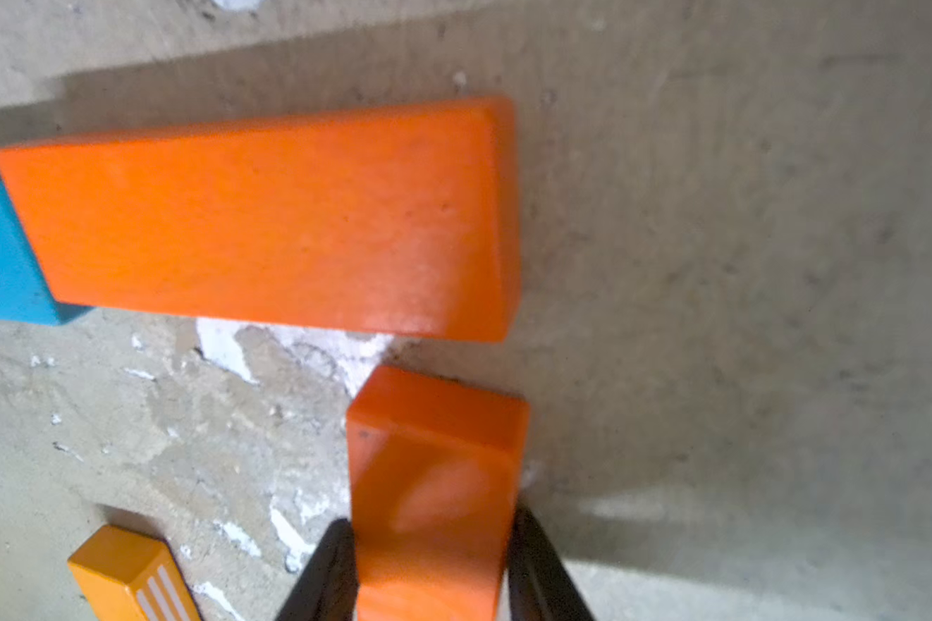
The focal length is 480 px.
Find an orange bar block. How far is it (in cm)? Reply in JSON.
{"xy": [436, 435], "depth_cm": 7.5}
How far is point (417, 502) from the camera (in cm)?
8.1
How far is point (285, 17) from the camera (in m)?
0.071
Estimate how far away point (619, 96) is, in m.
0.060
